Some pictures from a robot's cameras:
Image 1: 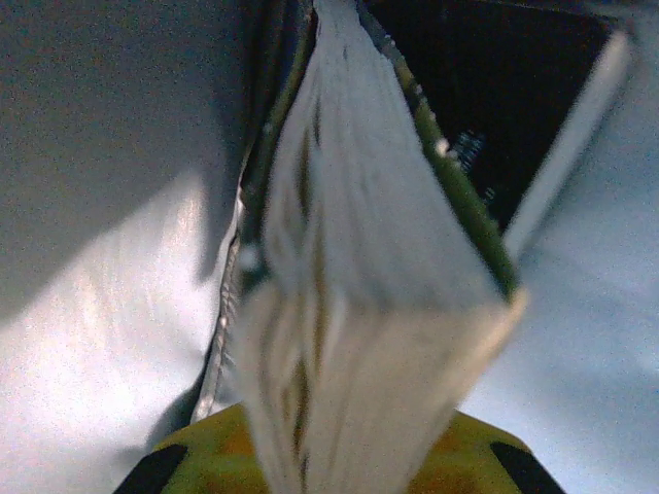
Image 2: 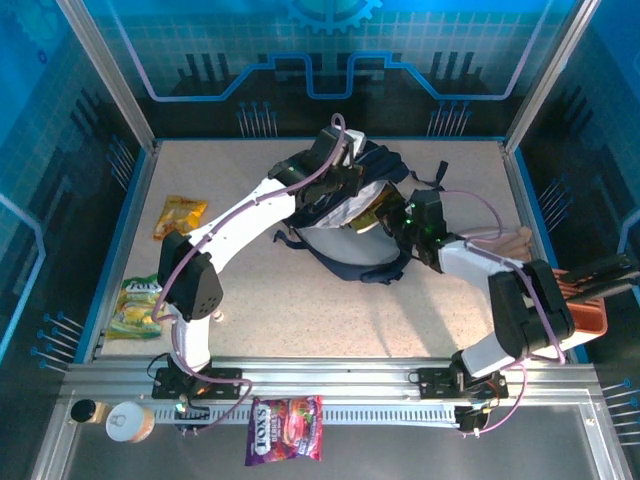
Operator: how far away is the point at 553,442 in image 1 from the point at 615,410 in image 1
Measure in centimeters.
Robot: 3.3 cm
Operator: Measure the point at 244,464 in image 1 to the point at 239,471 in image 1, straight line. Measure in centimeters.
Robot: 0.1 cm
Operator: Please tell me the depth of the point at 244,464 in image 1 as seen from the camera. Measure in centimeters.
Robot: 5.8 cm
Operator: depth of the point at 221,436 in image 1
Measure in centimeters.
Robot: 6.6 cm
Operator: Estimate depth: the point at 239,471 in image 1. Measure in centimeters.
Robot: 5.8 cm
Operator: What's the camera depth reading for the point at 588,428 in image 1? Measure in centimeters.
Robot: 15.8 cm
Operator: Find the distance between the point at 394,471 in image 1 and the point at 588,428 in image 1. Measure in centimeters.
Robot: 14.2 cm
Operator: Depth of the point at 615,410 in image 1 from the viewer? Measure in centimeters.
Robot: 15.0 cm
